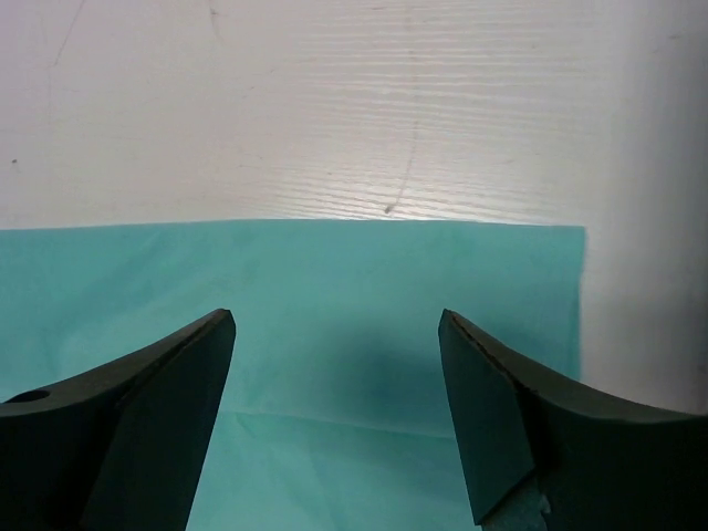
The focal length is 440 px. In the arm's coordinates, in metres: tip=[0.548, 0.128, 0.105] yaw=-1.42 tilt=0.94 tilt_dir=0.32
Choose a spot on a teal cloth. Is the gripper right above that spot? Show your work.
Teal cloth: pixel (333, 437)
Spot straight below the gripper: (382, 307)
Error right in the picture ≈ -0.029 m
Error up in the picture ≈ -0.075 m
Picture right, in the arm's axes = (cos(yaw), sin(yaw)) = (cos(-1.42), sin(-1.42)) = (0.150, -0.989)
Picture up, in the arm's axes = (-sin(yaw), cos(yaw)) = (0.989, 0.150)
Move = error right × picture right + error up × picture up = -0.029 × (0.150, -0.989) + (-0.075) × (0.989, 0.150) = (-0.079, 0.017) m
Goal = tip + move = (0.548, 0.128) + (-0.079, 0.017) = (0.469, 0.145) m
Distance to move = √((-0.079)² + 0.017²) = 0.081 m
Lined up (within 0.02 m)? 0.081 ≥ 0.02, so no
